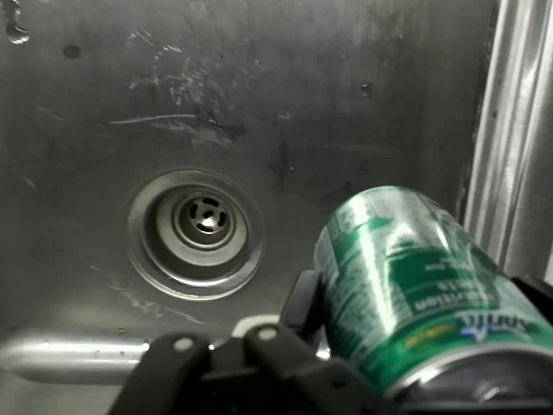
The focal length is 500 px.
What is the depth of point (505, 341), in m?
0.108
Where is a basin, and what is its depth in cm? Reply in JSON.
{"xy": [131, 137], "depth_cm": 38.6}
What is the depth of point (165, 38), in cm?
35.5
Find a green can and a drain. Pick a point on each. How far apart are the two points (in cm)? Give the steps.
Green can: at (444, 337), depth ≈ 11.0 cm
Drain: at (195, 231), depth ≈ 45.1 cm
Offset across the image ≈ 14.2 cm
Depth offset = 45.1 − 11.0 = 34.1 cm
Total distance = √(offset across the image² + depth offset²) = √(14.2² + 34.1²) = 36.9 cm
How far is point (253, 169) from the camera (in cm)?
39.7
